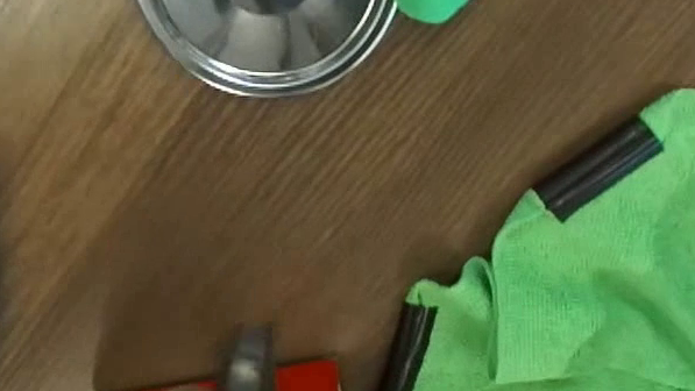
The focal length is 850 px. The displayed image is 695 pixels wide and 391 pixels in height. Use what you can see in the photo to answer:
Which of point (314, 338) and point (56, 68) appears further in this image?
point (314, 338)

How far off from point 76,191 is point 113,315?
0.192 ft

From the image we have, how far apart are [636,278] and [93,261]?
232 millimetres

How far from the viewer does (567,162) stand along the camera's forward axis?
1.147ft

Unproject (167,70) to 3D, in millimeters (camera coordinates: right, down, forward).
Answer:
(-69, -48, 335)

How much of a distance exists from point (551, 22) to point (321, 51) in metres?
0.09

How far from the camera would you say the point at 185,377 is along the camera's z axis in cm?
38.6

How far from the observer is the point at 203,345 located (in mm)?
379

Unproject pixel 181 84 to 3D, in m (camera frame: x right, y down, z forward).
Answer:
(-0.064, -0.043, 0.337)

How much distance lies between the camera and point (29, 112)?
0.34 metres

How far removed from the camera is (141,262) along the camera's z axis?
0.36 metres

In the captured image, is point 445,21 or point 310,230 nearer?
point 445,21

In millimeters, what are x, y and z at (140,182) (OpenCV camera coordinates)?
(-84, -5, 351)

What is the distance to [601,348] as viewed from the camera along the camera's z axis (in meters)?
0.37

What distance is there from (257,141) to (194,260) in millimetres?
60

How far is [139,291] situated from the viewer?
0.37m

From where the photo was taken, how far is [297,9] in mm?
325

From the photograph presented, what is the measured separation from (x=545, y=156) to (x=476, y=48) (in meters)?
0.05

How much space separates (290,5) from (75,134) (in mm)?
100

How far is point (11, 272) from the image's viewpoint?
0.37 meters
